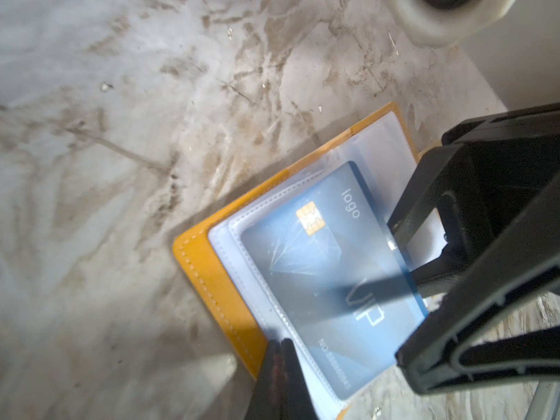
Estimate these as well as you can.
Need depth of pixel 6,336 from the camera. Answer in a sentence.
=> The camera is 6.4 centimetres from pixel 6,336.
Along the viewing direction, how far away is pixel 383,274? Tell me briefly.
=> Maybe 9.7 centimetres.
What is the true 3D distance from pixel 383,274 to pixel 177,163? Tell me briefly.
=> roughly 9.5 centimetres
Distance of pixel 329,201 relative to pixel 6,336? Tell me briefly.
=> Roughly 10.6 centimetres.
At what distance from the camera does pixel 177,163 appear? Tell me briefly.
=> Approximately 9.6 centimetres.
Work out how far pixel 503,167 is from the camera's viewpoint. Tell me briefly.
=> Depth: 9.3 centimetres.
Would you say pixel 329,201 lies more than 4 centimetres from where the camera is? (Y/N)
=> Y
